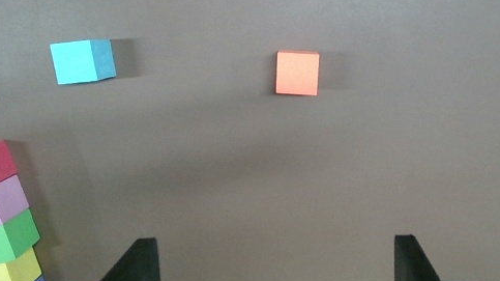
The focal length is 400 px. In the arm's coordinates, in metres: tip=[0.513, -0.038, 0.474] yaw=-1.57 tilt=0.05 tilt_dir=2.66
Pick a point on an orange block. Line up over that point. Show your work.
Orange block: pixel (296, 65)
Spot straight below the gripper: (301, 91)
Offset right in the picture ≈ -0.006 m
Offset up in the picture ≈ 0.037 m
Picture right, in the arm's axes = (cos(yaw), sin(yaw)) = (cos(-1.57), sin(-1.57)) = (0.001, -1.000)
Picture up, in the arm's axes = (-sin(yaw), cos(yaw)) = (1.000, 0.001)
Move = offset right × picture right + offset up × picture up = -0.006 × (0.001, -1.000) + 0.037 × (1.000, 0.001) = (0.037, 0.006) m
Target = tip + move = (0.513, -0.038) + (0.037, 0.006) = (0.550, -0.032) m
Distance to move = √(0.037² + 0.006²) = 0.037 m
Already lined up (within 0.02 m)? 0.037 ≥ 0.02, so no
